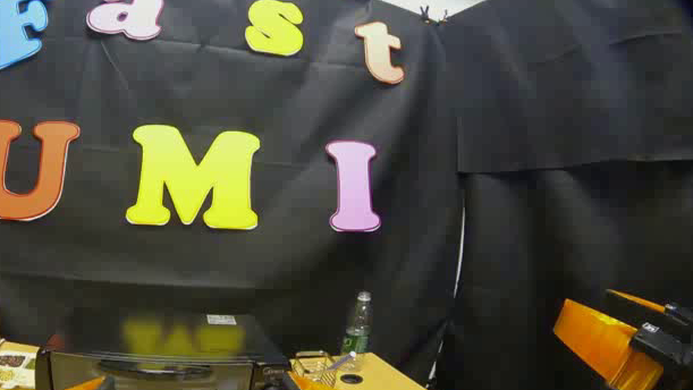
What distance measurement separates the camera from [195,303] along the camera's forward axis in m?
0.786

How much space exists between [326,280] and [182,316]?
0.486 m

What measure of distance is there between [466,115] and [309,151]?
60.1cm

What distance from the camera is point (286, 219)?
933mm

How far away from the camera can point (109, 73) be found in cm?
77.4

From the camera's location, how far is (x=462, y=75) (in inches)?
48.80

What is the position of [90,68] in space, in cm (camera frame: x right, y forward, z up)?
(-64.8, 74.6, 42.1)

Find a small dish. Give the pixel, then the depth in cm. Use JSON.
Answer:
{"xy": [10, 367], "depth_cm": 36.2}

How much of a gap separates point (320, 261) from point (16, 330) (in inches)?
32.73

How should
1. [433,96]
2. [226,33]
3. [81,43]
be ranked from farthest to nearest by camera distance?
[433,96], [226,33], [81,43]

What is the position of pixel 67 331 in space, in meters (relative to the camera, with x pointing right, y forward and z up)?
(-0.361, 0.346, -0.214)

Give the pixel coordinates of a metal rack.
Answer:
(318, 365)

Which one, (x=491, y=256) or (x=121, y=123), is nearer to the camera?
(x=121, y=123)

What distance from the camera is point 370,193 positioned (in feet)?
3.476

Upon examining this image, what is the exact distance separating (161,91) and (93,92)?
0.614 feet

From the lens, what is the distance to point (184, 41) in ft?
2.907

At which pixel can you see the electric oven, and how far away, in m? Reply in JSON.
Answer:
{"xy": [159, 381], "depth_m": 0.335}

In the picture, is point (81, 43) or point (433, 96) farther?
point (433, 96)

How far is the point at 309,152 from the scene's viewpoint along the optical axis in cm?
99.6

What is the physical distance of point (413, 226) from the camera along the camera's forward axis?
1116 mm
